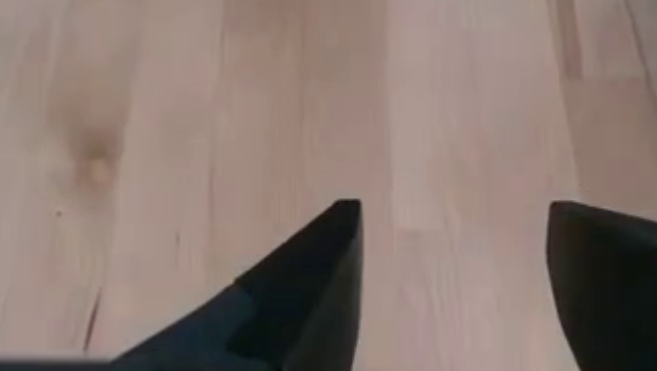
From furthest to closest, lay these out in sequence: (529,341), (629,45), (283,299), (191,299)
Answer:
(629,45), (191,299), (529,341), (283,299)

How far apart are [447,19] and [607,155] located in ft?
0.387

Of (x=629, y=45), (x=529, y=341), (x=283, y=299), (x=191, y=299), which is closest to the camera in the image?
(x=283, y=299)

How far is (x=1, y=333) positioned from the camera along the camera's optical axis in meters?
0.325

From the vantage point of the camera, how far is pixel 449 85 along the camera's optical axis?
0.348 meters

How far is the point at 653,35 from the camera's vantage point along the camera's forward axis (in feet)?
1.135

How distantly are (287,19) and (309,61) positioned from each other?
33 millimetres

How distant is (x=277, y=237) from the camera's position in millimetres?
328

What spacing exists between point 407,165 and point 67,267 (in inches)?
6.88

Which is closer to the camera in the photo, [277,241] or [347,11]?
[277,241]

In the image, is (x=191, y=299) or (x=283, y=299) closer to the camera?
(x=283, y=299)

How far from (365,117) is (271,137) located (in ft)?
0.167

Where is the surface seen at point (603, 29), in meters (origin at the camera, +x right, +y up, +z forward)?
(0.157, 0.089, 0.350)

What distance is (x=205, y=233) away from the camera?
1.091 feet

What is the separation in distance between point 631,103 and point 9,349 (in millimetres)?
332

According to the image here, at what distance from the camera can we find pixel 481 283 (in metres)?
0.308

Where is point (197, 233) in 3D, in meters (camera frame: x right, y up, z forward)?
(-0.064, -0.023, 0.333)

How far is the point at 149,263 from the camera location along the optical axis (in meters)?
0.330

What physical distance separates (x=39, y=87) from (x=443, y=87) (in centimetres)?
22.5

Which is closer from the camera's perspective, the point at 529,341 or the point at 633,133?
the point at 529,341

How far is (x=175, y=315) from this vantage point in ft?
1.048

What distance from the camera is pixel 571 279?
0.096 m

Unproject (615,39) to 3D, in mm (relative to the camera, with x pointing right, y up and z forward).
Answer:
(163, 83, 348)
